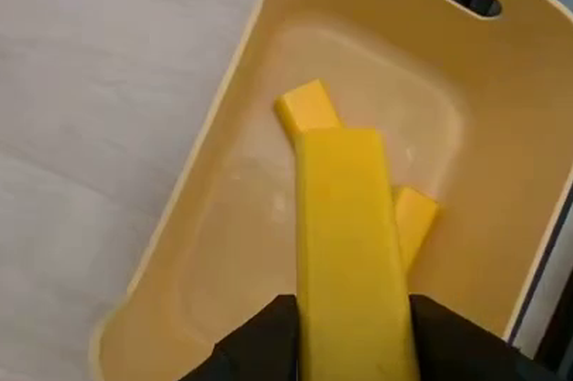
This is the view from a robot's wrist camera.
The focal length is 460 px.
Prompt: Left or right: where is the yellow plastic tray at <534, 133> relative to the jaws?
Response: Right.

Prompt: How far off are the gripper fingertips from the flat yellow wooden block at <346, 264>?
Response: The flat yellow wooden block at <346, 264> is 1.7cm away.

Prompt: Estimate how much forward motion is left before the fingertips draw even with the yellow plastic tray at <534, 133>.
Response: About 10.7cm, forward only.

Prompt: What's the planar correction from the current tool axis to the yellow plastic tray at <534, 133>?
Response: The in-plane displacement from the gripper axis to the yellow plastic tray at <534, 133> amounts to 8.8cm right and 2.7cm up.

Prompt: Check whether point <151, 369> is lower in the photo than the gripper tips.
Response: Yes.

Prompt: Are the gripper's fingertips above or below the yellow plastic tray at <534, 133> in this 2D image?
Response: The gripper's fingertips appear below the yellow plastic tray at <534, 133> in the 2D image.

